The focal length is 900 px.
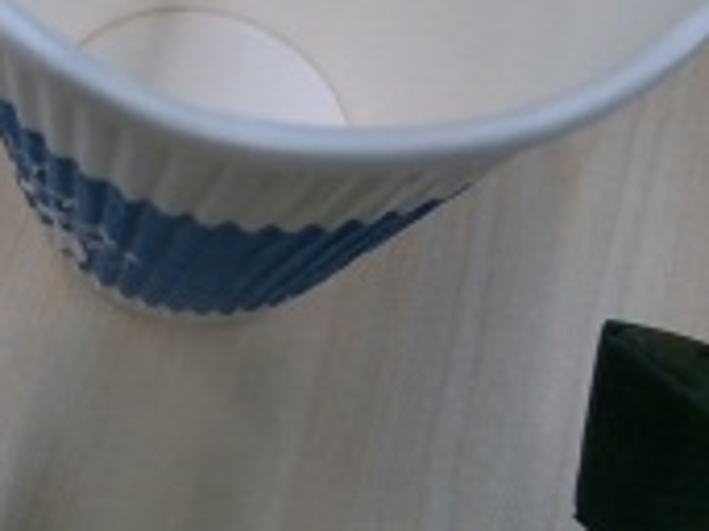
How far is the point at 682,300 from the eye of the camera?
0.179 meters

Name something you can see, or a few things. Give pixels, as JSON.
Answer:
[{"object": "cup", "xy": [267, 134]}]

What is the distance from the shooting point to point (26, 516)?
13.1 centimetres

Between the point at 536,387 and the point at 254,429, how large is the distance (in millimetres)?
51

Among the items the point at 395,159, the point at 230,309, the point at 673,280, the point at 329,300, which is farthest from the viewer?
the point at 673,280

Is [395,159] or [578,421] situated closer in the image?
[395,159]

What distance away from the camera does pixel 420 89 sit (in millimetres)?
139

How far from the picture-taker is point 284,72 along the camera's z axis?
165 mm

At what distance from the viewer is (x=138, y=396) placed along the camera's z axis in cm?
14.2

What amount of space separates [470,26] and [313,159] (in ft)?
0.218

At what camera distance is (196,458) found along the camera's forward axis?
0.142 meters

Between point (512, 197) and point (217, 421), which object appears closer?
point (217, 421)

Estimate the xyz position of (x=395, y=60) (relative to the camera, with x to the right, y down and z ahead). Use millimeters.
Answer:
(6, -32, 145)

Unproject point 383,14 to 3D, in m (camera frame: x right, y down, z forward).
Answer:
(0.004, -0.038, 0.145)

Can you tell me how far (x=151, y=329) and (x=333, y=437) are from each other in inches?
1.38

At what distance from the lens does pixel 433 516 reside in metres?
0.151

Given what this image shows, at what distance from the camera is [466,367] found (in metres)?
0.161
